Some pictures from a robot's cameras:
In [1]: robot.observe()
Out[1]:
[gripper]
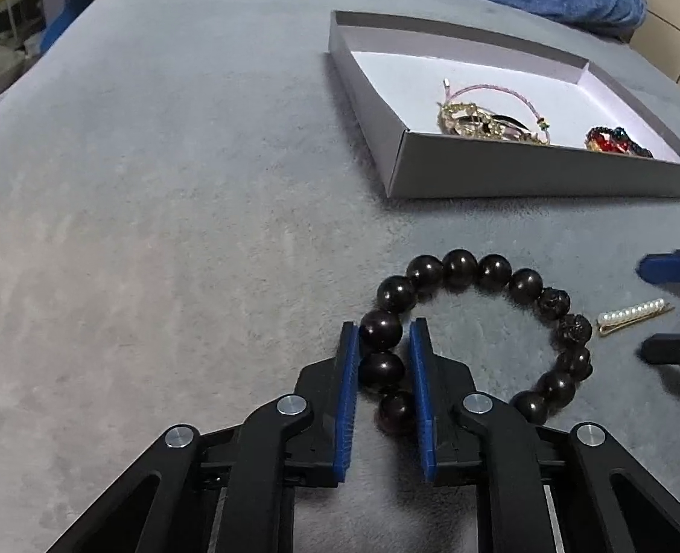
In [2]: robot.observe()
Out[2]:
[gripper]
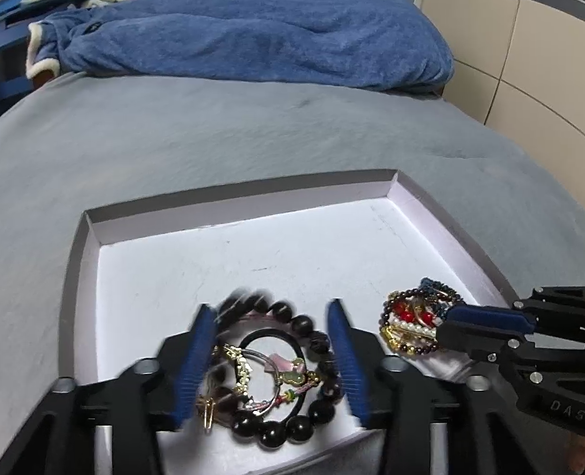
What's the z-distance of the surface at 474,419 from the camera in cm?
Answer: 5.2 cm
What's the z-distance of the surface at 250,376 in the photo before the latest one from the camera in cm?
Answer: 11.1 cm
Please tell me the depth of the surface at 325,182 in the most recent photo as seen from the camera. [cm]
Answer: 25.8 cm
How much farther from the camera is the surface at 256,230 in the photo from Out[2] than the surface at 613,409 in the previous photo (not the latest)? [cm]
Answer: 12.9 cm
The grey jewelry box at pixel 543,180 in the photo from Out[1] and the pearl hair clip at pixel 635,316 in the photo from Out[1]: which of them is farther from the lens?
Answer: The grey jewelry box
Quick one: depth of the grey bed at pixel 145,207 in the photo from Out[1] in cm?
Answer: 14.6 cm
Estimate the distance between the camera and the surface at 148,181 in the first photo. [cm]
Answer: 15.4 cm
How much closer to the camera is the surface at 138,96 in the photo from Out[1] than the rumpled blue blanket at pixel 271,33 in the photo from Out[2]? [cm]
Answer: 50.5 cm
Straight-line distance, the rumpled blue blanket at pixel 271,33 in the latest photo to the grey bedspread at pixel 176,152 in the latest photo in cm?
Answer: 62.2 cm
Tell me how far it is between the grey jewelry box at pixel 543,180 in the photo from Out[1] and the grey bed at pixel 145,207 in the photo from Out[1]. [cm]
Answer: 19.3 cm
